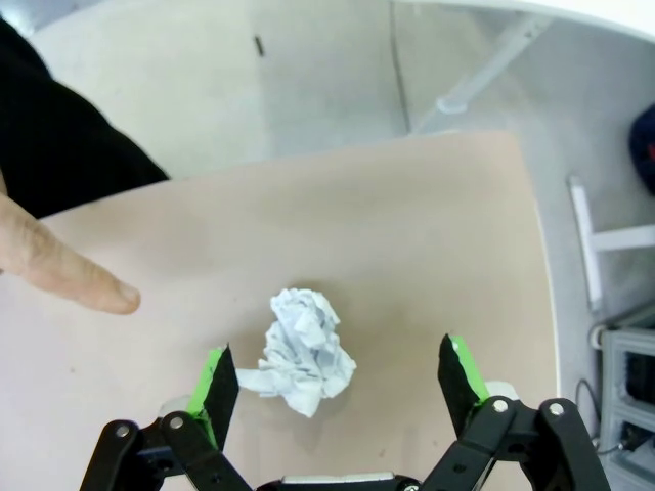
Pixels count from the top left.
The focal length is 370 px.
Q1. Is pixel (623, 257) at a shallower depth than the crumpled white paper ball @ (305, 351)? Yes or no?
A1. No

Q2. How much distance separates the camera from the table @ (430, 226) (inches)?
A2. 8.0 inches

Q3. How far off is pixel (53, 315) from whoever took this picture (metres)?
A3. 0.182 metres

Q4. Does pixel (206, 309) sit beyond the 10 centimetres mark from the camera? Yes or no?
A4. Yes

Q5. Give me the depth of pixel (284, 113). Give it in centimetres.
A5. 110.1 centimetres

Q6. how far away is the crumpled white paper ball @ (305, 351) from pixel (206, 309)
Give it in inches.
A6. 2.5 inches

